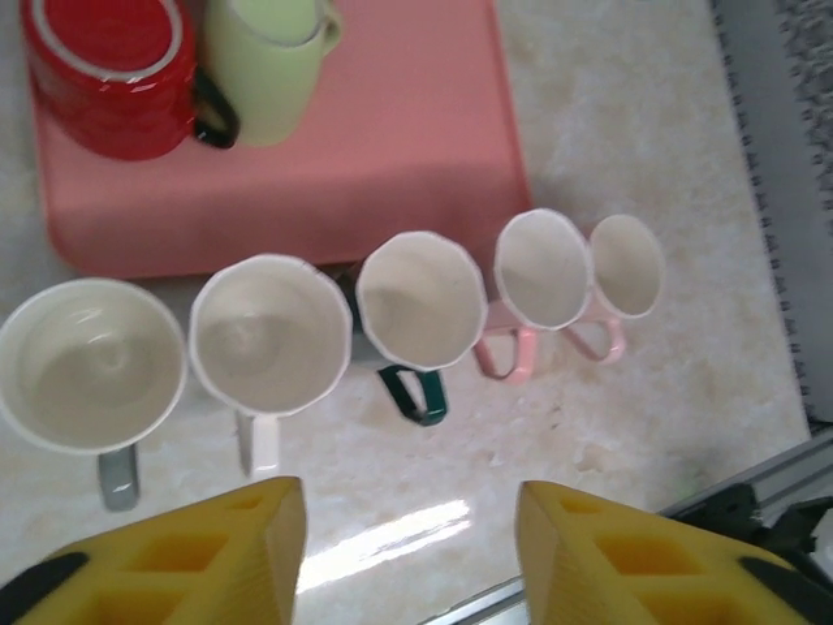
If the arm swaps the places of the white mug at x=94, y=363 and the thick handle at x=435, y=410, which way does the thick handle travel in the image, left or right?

Left

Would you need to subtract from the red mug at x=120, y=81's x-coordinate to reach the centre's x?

No

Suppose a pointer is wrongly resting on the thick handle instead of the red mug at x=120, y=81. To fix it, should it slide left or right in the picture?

Left

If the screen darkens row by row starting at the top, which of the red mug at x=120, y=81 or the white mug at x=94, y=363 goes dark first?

The red mug

